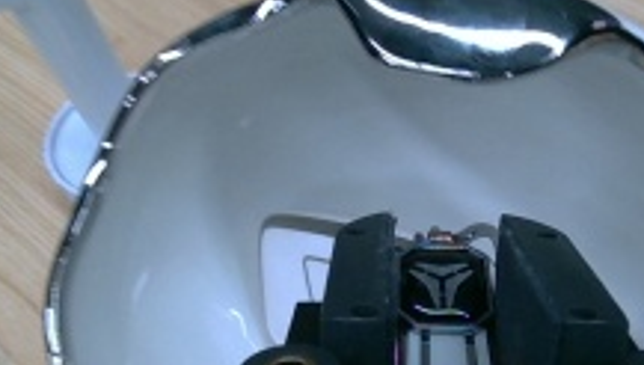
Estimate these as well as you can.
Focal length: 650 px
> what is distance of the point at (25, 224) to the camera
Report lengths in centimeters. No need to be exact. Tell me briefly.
From where the picture was taken, the point at (25, 224) is about 24 centimeters away.
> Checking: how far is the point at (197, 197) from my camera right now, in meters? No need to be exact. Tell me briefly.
In camera coordinates, the point at (197, 197) has a depth of 0.16 meters.
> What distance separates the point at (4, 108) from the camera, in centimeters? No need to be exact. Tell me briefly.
From the lens, the point at (4, 108) is about 28 centimeters away.
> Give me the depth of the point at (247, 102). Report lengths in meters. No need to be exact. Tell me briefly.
The distance between the lens and the point at (247, 102) is 0.15 meters.
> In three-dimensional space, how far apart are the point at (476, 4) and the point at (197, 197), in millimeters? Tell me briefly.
Taking depth into account, the point at (476, 4) and the point at (197, 197) are 84 millimeters apart.
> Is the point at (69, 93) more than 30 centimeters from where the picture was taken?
no
